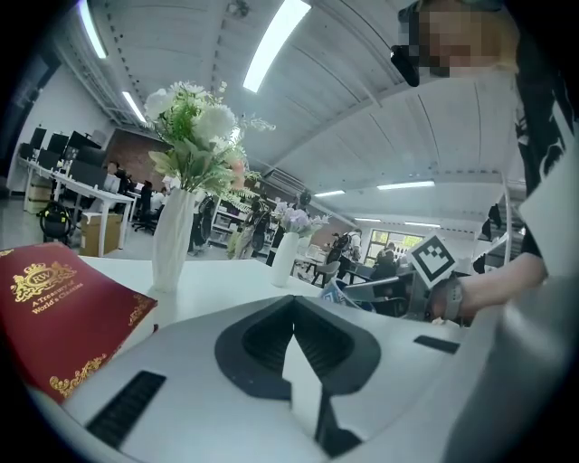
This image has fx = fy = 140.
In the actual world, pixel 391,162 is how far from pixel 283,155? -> The Euclidean distance from pixel 391,162 to pixel 283,155 measures 2.52 m.
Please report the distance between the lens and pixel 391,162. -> The z-distance from the camera to pixel 391,162 is 2.22 m.
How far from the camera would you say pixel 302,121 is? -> Judging by eye, pixel 302,121 is 2.04 m from the camera.
